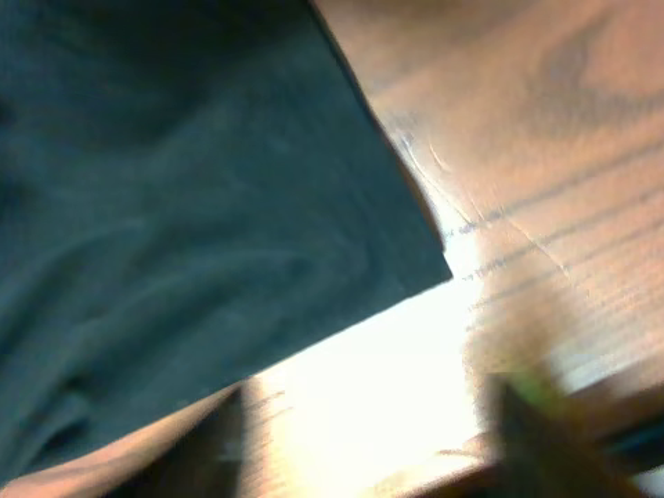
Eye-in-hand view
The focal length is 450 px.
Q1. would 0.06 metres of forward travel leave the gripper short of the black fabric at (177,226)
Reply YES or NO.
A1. YES

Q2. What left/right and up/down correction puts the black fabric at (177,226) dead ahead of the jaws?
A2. The offset is 0.077 metres to the left and 0.005 metres up.

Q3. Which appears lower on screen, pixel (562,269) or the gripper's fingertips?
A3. The gripper's fingertips are lower in the picture.

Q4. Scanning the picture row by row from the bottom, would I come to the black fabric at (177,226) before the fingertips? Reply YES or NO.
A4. NO.

